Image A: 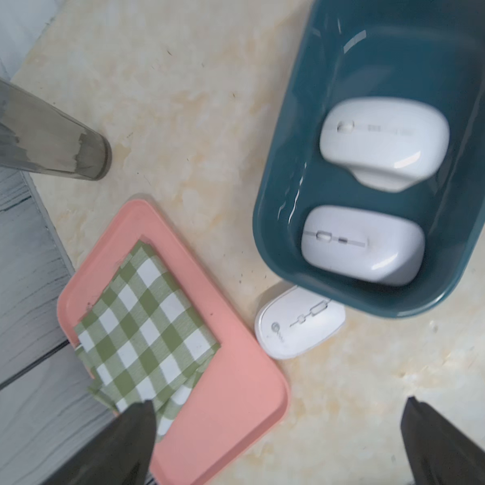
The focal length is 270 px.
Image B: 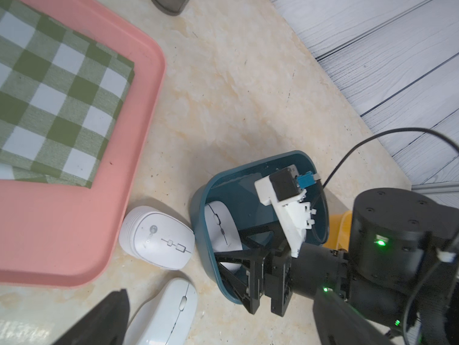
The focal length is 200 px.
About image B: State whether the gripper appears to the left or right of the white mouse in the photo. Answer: Right.
